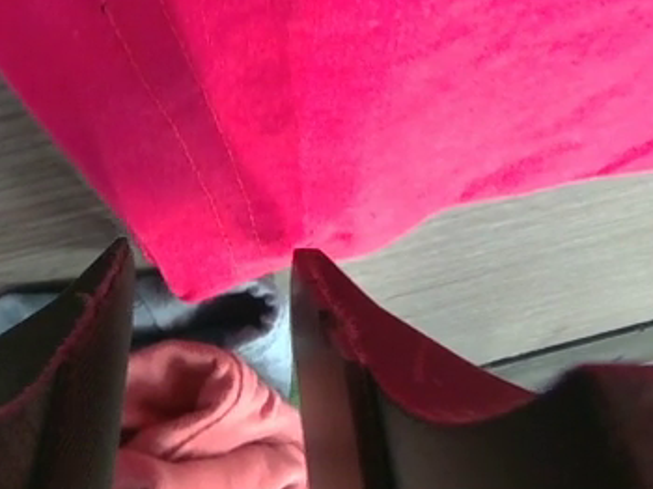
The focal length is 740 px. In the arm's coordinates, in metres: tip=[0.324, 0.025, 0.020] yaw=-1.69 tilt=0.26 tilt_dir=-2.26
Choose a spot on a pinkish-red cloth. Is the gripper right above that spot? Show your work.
Pinkish-red cloth: pixel (213, 456)
Where the gripper would land: (216, 250)
Error right in the picture ≈ -0.008 m
Error up in the picture ≈ -0.062 m
Picture right, in the arm's axes = (cos(yaw), sin(yaw)) = (cos(-1.69), sin(-1.69)) = (-0.119, -0.993)
Picture up, in the arm's axes = (-sin(yaw), cos(yaw)) = (0.993, -0.119)
Move = error right × picture right + error up × picture up = -0.008 × (-0.119, -0.993) + (-0.062) × (0.993, -0.119) = (-0.061, 0.015) m
New position = tip + move = (0.324, 0.025) + (-0.061, 0.015) = (0.263, 0.040) m
Distance to move = √((-0.061)² + 0.015²) = 0.063 m
Lined up (within 0.02 m)? 0.063 ≥ 0.02, so no
